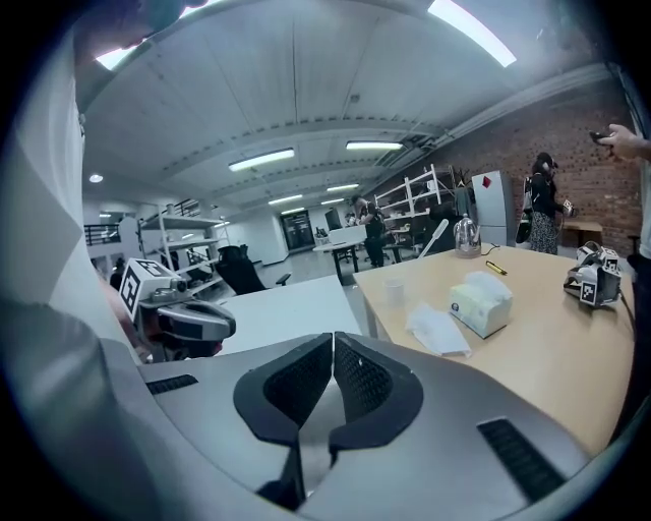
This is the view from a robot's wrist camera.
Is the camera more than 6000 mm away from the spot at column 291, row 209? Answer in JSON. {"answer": false}
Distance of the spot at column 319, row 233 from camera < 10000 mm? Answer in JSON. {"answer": true}
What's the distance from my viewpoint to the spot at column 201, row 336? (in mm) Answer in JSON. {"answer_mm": 139}
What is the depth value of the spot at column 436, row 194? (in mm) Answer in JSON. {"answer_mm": 2753}
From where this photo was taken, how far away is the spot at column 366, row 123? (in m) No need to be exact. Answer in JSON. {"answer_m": 2.15}
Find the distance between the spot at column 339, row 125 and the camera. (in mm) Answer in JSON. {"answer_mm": 2105}
